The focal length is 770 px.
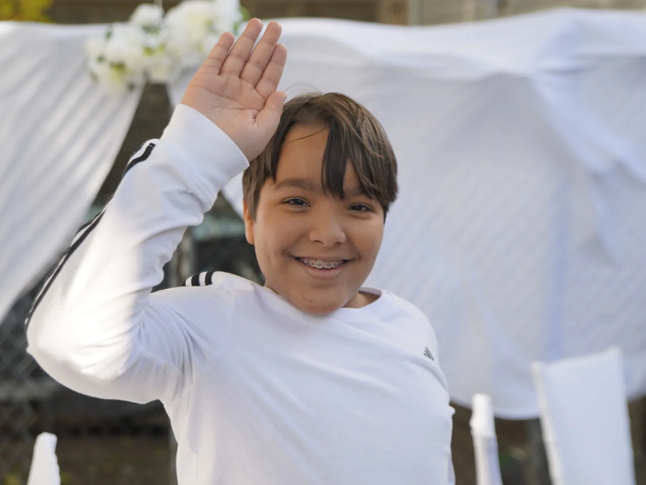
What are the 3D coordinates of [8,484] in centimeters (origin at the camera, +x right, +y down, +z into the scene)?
(-150, 115, 369)

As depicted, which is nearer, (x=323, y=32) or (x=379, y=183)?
(x=379, y=183)

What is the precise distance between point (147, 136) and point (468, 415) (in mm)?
2633

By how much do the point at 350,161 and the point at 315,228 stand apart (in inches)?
4.2

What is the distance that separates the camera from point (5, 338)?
10.7 ft

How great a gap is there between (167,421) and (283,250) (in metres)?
3.24

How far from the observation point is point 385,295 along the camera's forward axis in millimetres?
1248

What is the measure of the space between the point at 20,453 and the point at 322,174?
11.5ft

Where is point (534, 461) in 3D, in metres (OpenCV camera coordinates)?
(0.83, 0.86, 3.05)

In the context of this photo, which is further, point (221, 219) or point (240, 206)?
point (221, 219)

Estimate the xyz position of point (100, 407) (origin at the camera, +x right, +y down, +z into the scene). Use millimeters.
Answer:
(-1049, 778, 3653)

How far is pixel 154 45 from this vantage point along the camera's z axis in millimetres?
2379

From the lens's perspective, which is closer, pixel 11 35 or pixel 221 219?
pixel 11 35

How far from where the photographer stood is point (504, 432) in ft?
15.3

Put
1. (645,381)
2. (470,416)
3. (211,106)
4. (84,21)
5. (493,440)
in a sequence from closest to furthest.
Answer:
(211,106)
(493,440)
(645,381)
(470,416)
(84,21)

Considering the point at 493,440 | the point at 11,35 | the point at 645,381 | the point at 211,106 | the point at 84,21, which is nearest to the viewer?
the point at 211,106

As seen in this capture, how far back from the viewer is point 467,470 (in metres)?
4.00

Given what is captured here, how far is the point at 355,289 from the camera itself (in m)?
1.12

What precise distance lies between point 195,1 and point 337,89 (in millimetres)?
580

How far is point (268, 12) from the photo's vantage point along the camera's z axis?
21.9 ft

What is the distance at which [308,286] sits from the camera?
108 cm

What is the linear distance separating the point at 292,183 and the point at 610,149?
195 cm

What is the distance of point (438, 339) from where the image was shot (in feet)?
8.76
